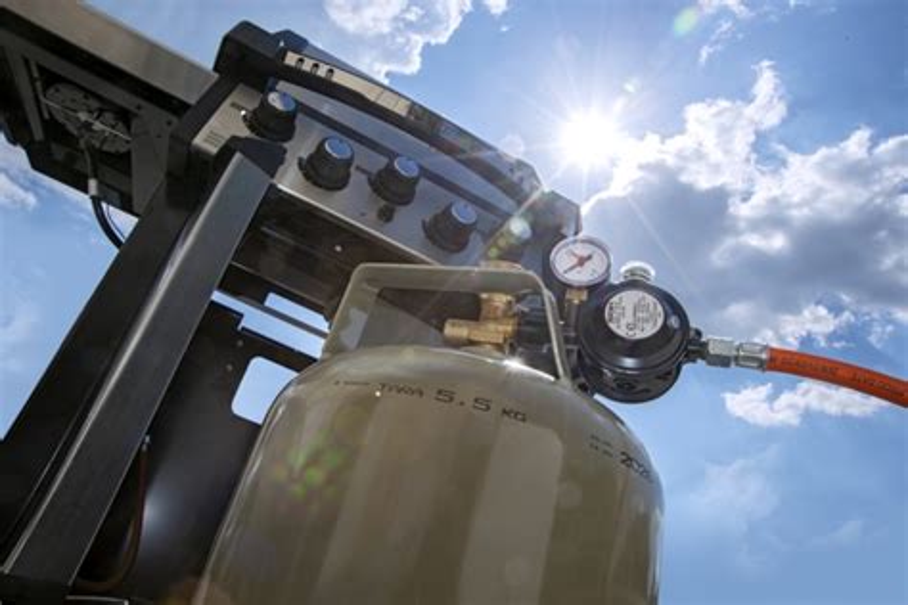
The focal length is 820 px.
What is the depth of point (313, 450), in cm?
40.7
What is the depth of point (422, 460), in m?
0.39
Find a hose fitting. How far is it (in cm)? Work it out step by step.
Position in the image: (734, 353)
Edges: (703, 349), (769, 357)
Apparent size = sqrt((769 - 703)^2 + (357 - 349)^2) = 66 px
Physical size: about 4.5 cm
Depth = focal length * physical size / apparent size = 820 * 4.5 / 66 = 55.9 cm
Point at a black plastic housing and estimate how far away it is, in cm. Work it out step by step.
Position in the image: (631, 355)
Edges: (608, 397), (661, 290)
Apparent size = sqrt((661 - 608)^2 + (397 - 290)^2) = 119 px
Physical size: about 8.3 cm
Depth = focal length * physical size / apparent size = 820 * 8.3 / 119 = 57.2 cm
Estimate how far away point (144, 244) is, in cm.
50.2
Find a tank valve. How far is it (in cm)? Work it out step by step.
Position in the image: (489, 318)
Edges: (466, 345), (520, 267)
Apparent size = sqrt((520 - 466)^2 + (345 - 267)^2) = 95 px
Physical size: about 6.2 cm
Depth = focal length * physical size / apparent size = 820 * 6.2 / 95 = 53.5 cm
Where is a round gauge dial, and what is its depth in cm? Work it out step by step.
Position in the image: (581, 261)
Edges: (550, 259), (610, 265)
Apparent size = sqrt((610 - 550)^2 + (265 - 259)^2) = 60 px
Physical size: about 4.5 cm
Depth = focal length * physical size / apparent size = 820 * 4.5 / 60 = 61.5 cm
